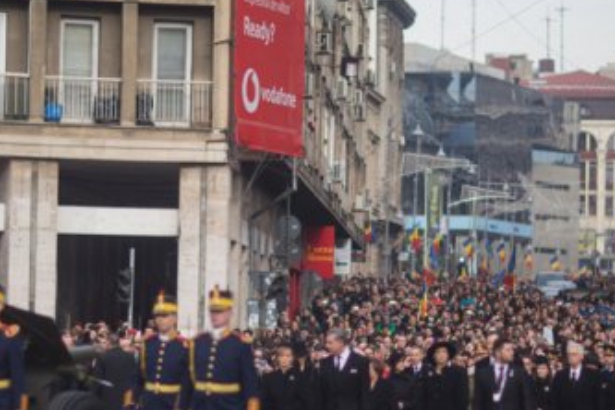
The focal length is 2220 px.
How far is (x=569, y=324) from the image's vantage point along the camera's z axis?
56.6 m

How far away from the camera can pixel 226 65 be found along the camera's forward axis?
47983 millimetres

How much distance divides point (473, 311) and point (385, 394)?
39739 mm

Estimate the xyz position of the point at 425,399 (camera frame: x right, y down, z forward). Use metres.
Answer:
(1.46, 2.40, 27.34)

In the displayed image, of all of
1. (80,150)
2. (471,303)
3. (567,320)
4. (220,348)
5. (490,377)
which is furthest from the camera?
(471,303)

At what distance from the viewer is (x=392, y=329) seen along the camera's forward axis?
4987 centimetres

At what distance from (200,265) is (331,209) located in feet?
62.5

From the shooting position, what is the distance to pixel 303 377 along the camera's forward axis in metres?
26.0

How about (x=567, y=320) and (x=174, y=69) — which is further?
(x=567, y=320)

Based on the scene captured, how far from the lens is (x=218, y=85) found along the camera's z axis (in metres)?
48.1

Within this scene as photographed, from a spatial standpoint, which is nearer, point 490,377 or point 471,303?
point 490,377

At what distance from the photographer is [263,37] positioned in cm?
4943

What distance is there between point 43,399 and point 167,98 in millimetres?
28355

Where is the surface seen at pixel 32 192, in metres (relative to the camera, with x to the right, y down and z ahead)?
(-5.83, -0.26, 46.96)

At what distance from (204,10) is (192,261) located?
18.0 feet

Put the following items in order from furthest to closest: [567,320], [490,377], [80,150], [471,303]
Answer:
[471,303] → [567,320] → [80,150] → [490,377]

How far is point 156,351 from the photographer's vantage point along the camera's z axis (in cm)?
2005

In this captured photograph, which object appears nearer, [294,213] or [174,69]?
[174,69]

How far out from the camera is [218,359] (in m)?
18.8

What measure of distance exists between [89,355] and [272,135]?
27848 mm

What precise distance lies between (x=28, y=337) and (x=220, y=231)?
90.5 ft

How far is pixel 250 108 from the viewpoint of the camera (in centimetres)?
4875

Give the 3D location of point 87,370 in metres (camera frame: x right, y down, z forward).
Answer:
(-2.17, 1.63, 21.86)
